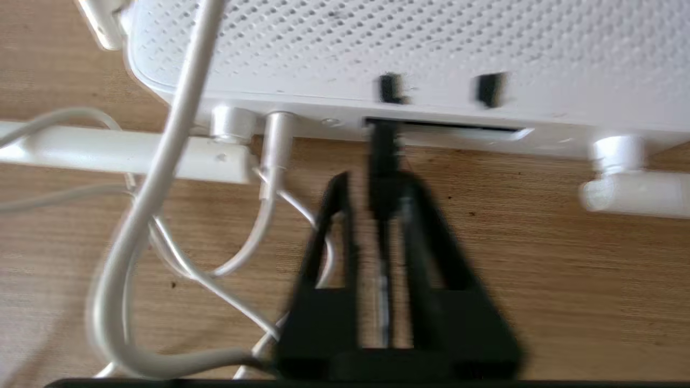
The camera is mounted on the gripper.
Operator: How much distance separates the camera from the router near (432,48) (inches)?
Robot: Around 5 in.
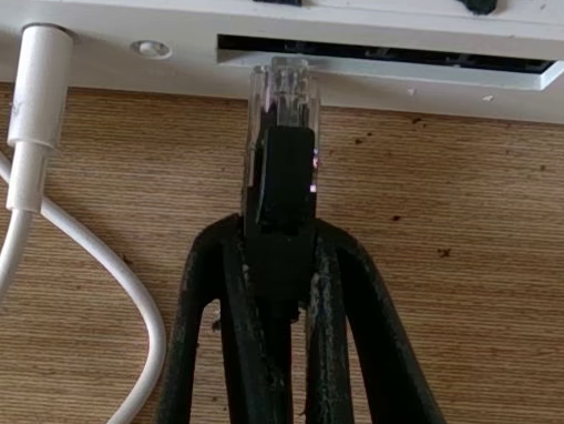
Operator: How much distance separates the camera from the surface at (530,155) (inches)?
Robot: Around 6 in.
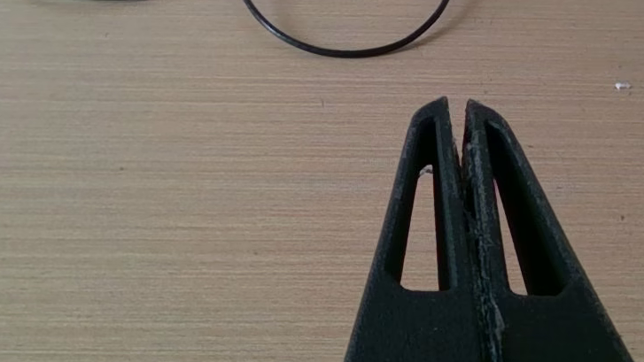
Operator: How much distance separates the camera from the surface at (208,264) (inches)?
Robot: Around 13 in.
